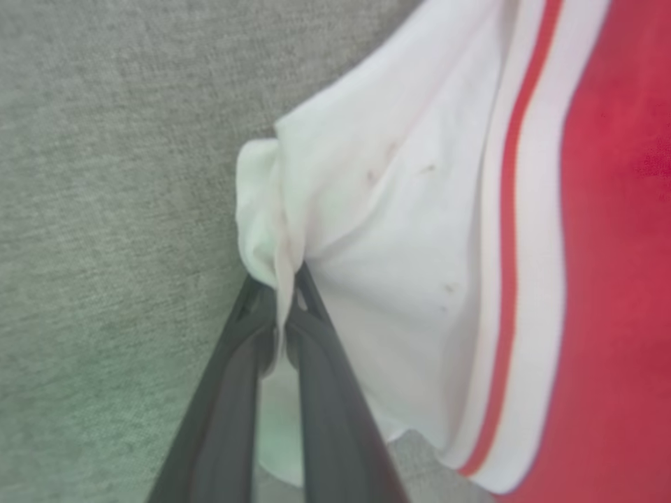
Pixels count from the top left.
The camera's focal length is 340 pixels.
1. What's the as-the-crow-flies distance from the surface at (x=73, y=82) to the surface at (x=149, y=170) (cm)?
2.6
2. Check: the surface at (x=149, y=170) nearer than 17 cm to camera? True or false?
True
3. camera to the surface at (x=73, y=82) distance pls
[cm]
6.9
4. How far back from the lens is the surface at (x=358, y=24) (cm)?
8.3
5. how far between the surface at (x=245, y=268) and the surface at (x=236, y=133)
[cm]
3.4
